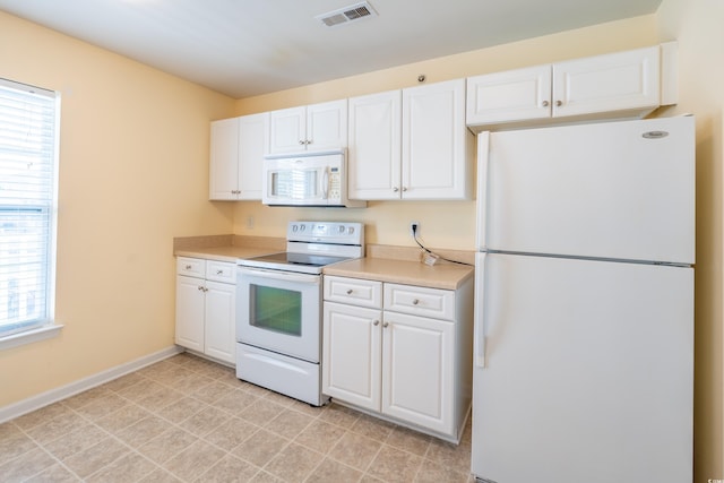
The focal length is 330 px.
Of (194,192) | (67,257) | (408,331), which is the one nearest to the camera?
(408,331)

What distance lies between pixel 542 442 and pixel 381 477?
0.77 metres

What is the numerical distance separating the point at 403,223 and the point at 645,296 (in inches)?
61.3

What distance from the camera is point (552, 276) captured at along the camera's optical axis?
1420 mm

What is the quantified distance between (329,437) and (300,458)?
224 millimetres

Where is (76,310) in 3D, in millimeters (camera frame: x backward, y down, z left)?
(-2334, 487, 2014)

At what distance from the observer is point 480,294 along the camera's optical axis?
1.53 meters

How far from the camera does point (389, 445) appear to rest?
188 centimetres

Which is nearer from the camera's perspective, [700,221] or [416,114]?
[700,221]

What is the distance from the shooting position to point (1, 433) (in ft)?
6.18

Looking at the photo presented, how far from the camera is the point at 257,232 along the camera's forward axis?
3.36m

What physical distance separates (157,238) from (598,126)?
10.2 feet

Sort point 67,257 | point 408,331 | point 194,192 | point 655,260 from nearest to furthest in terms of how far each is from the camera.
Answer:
point 655,260 < point 408,331 < point 67,257 < point 194,192

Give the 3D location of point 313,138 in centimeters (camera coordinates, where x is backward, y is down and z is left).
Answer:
(-257, -80, 37)

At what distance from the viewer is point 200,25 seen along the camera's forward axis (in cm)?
210

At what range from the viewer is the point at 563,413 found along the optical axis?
4.63ft

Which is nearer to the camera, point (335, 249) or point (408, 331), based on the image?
point (408, 331)

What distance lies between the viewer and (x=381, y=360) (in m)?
1.97

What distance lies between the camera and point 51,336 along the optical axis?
221cm

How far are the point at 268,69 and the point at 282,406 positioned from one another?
2.58m

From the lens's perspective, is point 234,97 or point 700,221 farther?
point 234,97

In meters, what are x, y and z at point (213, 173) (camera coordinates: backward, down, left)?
(-3.18, -0.65, 1.43)

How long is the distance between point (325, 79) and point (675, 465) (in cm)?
318
